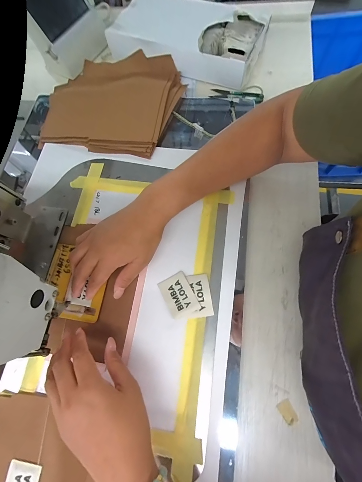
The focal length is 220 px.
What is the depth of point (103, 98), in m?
0.433
